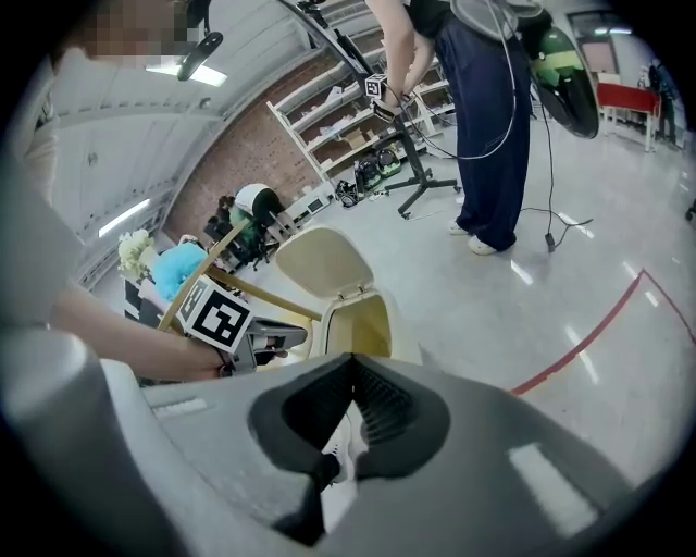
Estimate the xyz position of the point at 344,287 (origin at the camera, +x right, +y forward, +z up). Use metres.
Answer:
(-0.023, 0.445, -0.039)

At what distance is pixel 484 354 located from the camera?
47.1 cm

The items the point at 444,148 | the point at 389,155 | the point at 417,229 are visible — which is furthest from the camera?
the point at 389,155

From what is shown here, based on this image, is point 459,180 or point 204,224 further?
point 204,224

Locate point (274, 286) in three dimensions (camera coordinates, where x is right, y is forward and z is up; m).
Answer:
(-0.927, 1.838, -0.157)

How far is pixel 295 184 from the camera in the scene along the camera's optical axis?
300.1cm

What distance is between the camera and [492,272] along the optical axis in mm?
641

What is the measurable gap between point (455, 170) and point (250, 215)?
2931 millimetres

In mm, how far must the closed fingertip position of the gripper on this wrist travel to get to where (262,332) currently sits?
162

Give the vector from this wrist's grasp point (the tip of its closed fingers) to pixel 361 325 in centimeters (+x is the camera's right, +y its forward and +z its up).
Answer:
(3.9, 47.8, -13.9)

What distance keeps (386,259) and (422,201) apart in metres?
0.712

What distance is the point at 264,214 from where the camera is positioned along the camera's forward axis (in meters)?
2.109

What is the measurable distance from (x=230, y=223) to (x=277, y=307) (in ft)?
5.869

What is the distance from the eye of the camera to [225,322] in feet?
0.519

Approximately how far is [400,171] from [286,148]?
2.164m

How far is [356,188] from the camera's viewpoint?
2.056 m

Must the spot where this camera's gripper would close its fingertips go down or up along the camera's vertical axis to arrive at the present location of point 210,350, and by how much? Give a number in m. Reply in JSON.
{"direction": "down", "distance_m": 0.044}

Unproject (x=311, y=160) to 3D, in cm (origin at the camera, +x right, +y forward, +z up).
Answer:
(-66.3, 230.6, 182.0)

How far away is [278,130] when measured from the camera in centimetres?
230.7

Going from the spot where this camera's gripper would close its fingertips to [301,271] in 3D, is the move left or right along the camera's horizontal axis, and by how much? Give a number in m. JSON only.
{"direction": "left", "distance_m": 0.114}

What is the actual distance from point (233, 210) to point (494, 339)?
338.6cm

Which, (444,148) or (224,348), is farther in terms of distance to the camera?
(444,148)

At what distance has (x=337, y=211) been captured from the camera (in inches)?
94.17

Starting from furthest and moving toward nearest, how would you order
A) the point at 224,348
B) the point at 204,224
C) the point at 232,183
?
the point at 204,224, the point at 232,183, the point at 224,348

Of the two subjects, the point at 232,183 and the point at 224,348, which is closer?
the point at 224,348

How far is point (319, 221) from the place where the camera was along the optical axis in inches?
101.26

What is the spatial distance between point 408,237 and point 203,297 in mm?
1174
